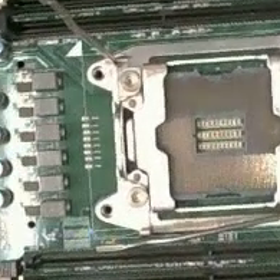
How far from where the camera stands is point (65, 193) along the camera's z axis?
0.774 ft

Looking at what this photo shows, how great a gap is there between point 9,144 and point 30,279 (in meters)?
0.057

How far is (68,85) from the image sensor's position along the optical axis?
23.7 cm

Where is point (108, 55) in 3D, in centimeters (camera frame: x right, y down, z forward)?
(-1.3, -3.4, 23.3)

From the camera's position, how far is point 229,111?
0.759 ft

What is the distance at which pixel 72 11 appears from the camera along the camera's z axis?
0.776ft

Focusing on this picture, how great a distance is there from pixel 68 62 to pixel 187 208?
0.256 ft

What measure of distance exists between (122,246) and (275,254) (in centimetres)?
6.2

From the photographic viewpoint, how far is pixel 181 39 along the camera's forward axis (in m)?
0.236

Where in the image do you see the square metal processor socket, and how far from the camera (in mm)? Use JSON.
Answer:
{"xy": [223, 127], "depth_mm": 233}

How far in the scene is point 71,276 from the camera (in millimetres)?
233

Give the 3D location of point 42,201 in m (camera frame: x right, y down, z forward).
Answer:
(-0.041, 0.026, 0.235)

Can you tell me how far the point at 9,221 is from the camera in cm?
23.7

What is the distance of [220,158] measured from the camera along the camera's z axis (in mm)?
231

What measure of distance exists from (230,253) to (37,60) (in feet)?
0.369
